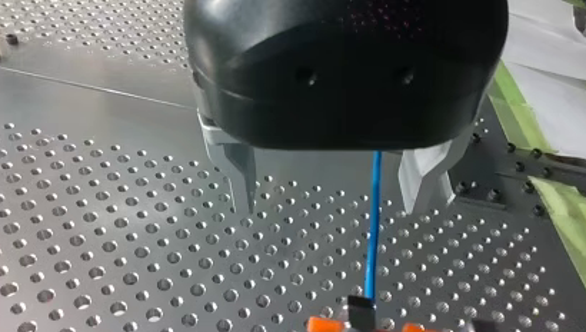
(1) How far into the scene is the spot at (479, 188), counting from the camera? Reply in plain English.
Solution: About 386 mm from the camera.
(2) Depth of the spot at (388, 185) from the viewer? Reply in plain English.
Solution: Close to 371 mm.
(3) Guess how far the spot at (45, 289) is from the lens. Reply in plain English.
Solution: The depth is 245 mm.
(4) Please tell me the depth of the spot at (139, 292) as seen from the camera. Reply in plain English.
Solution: 256 mm or so.
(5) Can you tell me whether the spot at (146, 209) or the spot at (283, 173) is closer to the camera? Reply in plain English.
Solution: That would be the spot at (146, 209).
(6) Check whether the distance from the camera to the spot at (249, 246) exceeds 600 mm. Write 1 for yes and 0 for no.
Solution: 0
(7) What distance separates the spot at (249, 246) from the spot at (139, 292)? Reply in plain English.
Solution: roughly 75 mm
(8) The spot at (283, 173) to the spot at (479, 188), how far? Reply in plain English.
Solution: Around 177 mm, point to point.
